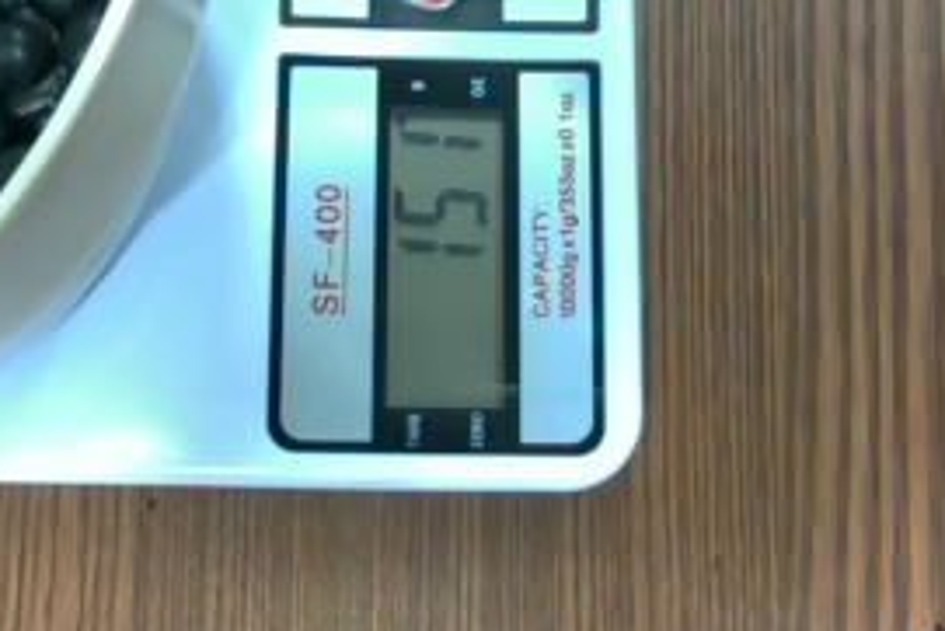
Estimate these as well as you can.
* **the display at [448, 144] width estimate (m):** 0.02
* **the display at [448, 144] major axis length (m):** 0.05
* **camera-to-scale at [353, 325] distance (m):** 0.19
